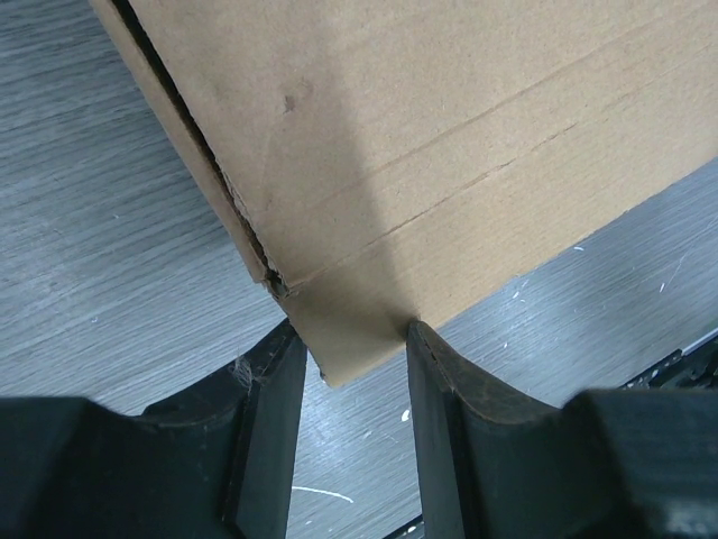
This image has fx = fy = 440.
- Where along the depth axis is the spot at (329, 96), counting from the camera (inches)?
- 3.8 inches.
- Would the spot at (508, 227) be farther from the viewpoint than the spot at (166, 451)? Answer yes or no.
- Yes.
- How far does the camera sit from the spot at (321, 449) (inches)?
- 9.9 inches.
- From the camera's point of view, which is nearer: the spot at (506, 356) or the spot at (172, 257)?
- The spot at (172, 257).
